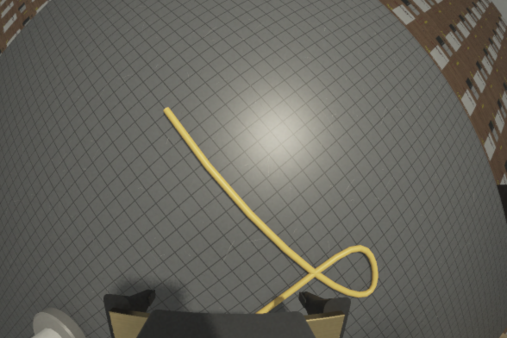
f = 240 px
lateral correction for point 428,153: right 23.7 centimeters
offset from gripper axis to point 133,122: left 9.5 centimeters and up 14.2 centimeters
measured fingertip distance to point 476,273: 38.7 centimeters
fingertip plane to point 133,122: 6.7 centimeters
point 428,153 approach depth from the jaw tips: 5.5 centimeters
